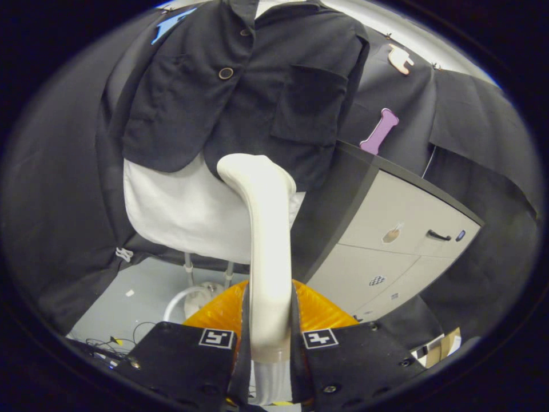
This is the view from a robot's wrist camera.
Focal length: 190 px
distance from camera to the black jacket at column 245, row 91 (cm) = 22.3
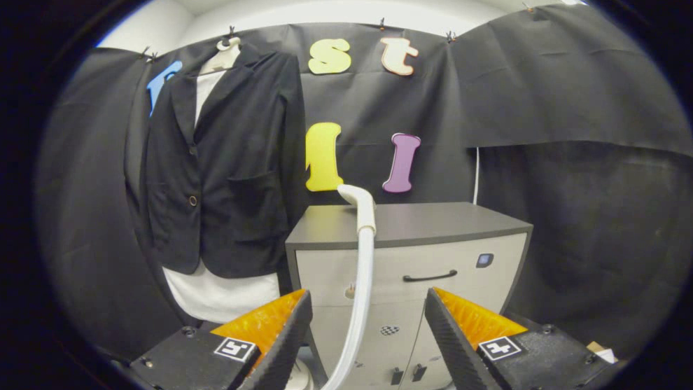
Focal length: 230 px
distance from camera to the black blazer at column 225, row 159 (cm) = 43.4
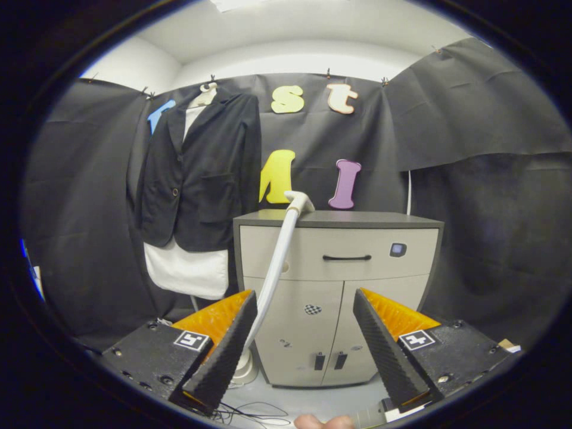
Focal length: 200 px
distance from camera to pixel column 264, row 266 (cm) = 44.5
